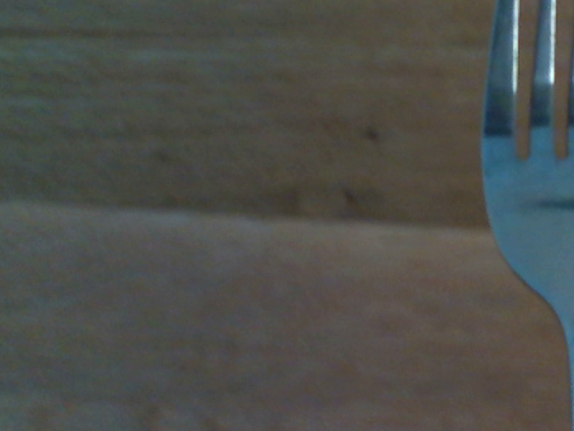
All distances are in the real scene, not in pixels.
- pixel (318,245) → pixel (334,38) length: 54mm
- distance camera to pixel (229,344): 250mm
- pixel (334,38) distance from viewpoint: 257mm
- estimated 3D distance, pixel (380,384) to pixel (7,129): 120mm
